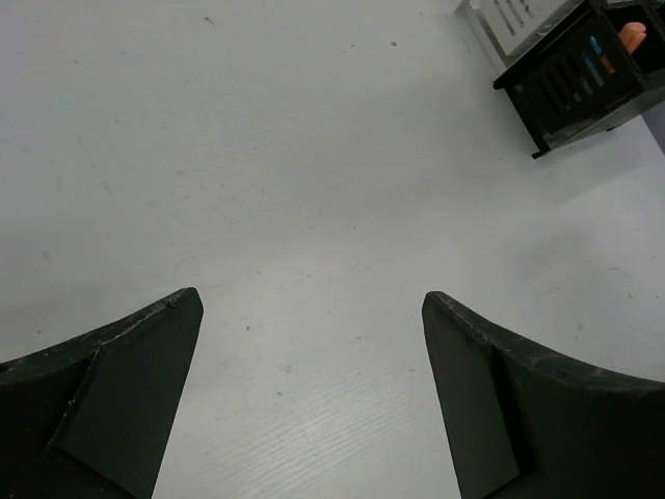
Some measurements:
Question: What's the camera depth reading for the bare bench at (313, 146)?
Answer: 385 millimeters

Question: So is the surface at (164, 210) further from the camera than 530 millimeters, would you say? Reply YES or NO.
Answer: NO

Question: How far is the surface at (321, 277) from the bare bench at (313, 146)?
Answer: 127 millimeters

